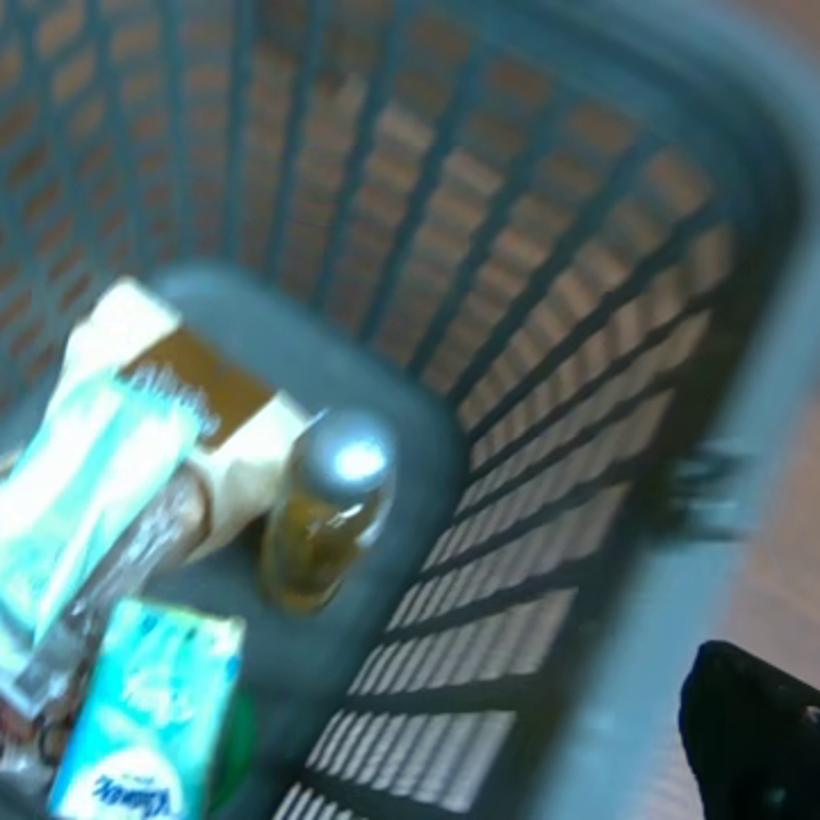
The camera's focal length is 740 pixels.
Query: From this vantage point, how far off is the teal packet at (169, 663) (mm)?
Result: 264 mm
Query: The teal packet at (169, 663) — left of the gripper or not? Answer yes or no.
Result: Yes
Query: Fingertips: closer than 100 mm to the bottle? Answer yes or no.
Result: No
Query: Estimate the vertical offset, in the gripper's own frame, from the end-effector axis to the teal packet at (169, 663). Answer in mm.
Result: 125 mm down
